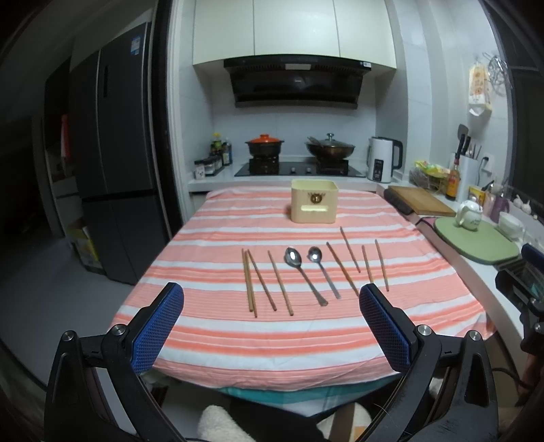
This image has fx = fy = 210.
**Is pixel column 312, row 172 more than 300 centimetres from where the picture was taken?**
no

